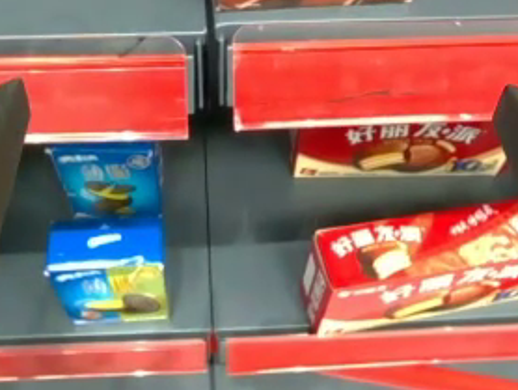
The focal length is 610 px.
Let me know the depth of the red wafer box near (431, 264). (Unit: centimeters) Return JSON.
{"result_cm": 50}

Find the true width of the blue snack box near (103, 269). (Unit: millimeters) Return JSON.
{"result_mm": 95}

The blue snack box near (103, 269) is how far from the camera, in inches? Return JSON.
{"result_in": 19}

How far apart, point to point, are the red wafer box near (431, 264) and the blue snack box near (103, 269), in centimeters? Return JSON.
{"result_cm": 27}

